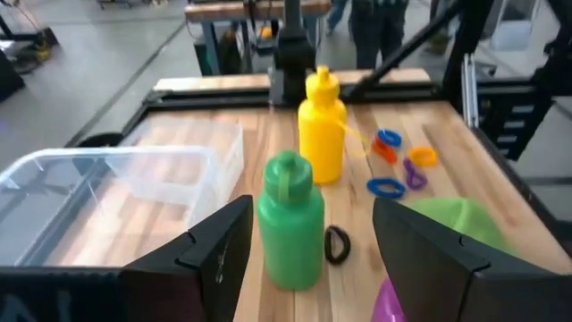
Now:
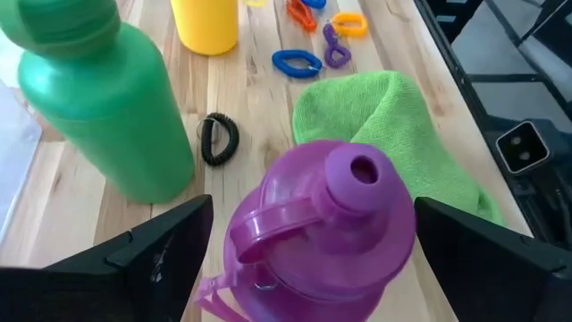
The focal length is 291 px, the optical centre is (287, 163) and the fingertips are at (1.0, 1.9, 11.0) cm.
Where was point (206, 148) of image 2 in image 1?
[328, 251]
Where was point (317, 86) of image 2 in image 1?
[406, 206]
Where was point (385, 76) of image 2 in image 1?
[459, 201]
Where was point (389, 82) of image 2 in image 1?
[463, 205]
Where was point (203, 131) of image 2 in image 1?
[325, 239]
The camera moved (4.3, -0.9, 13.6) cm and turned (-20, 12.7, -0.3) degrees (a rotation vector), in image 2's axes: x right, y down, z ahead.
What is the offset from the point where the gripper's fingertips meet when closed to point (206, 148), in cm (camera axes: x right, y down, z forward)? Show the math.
Match in image 1: (328, 251)
Lens distortion: small
With the camera's turn undone = (328, 251) rotated by (20, -12.7, 0.3) degrees = (262, 146)
Disparity in x = 262 - 206 = 56 px
Pixels from centre = 262 - 287 = -25 px
Depth = (focal length × move right - pixels from centre × move ahead) / disparity = (291 × 4.3 - (-25) × 13.6) / 56 = (1251.3 - (-340)) / 56 = 1591.3 / 56 = 28.4 cm
Right of the camera = (x - centre x) × depth / focal length = (206 - 287) × 28.4 / 291 = -7.9 cm
Down from the camera = (y - centre y) × depth / focal length = (148 - 163) × 28.4 / 291 = -1.5 cm
Offset = (right, down, depth) - fingertips = (-7.9, -1.5, 28.4) - (1.0, 1.9, 11.0) = (-8.9, -3.4, 17.4) cm
Would the fingertips close on that exact spot? no
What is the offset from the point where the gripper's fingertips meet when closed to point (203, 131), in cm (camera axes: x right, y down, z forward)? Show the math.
Match in image 1: (325, 239)
Lens distortion: small
With the camera's turn undone = (325, 239) rotated by (20, -12.7, 0.3) degrees = (259, 135)
Disparity in x = 259 - 203 = 56 px
Pixels from centre = 259 - 287 = -28 px
Depth = (focal length × move right - pixels from centre × move ahead) / disparity = (291 × 4.3 - (-28) × 13.6) / 56 = (1251.3 - (-380.8)) / 56 = 1632.1 / 56 = 29.1 cm
Right of the camera = (x - centre x) × depth / focal length = (203 - 287) × 29.1 / 291 = -8.4 cm
Down from the camera = (y - centre y) × depth / focal length = (131 - 163) × 29.1 / 291 = -3.2 cm
Offset = (right, down, depth) - fingertips = (-8.4, -3.2, 29.1) - (1.0, 1.9, 11.0) = (-9.4, -5.1, 18.1) cm
Would the fingertips close on that exact spot? no
